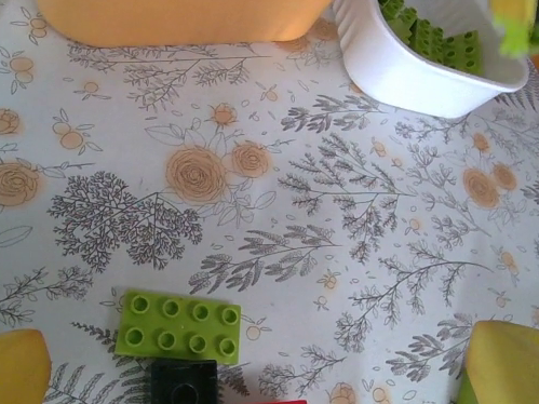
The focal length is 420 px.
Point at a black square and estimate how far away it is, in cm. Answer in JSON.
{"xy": [184, 398], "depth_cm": 19.4}
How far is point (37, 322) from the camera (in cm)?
20.4
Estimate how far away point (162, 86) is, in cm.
29.3
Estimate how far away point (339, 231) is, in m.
0.295
